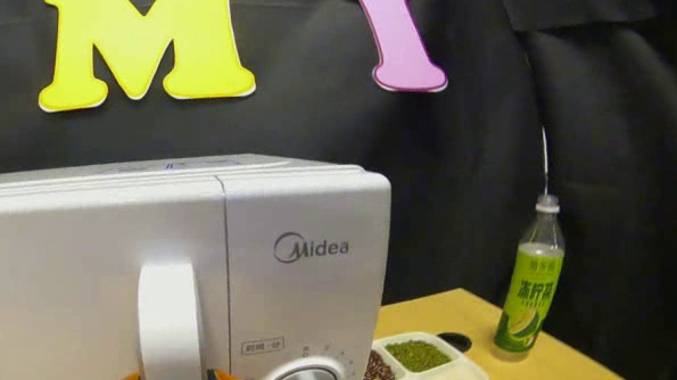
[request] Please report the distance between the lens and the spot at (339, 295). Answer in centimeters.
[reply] The spot at (339, 295) sits about 14 cm away.
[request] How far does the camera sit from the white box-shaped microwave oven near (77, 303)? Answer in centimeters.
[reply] 10 cm, roughly.
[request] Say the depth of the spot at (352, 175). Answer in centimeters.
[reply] 14 cm.
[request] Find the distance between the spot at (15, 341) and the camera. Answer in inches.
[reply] The depth is 3 in.
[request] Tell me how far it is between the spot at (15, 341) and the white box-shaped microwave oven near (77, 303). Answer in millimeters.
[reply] I get 37 mm.
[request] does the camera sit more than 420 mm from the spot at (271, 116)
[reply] Yes
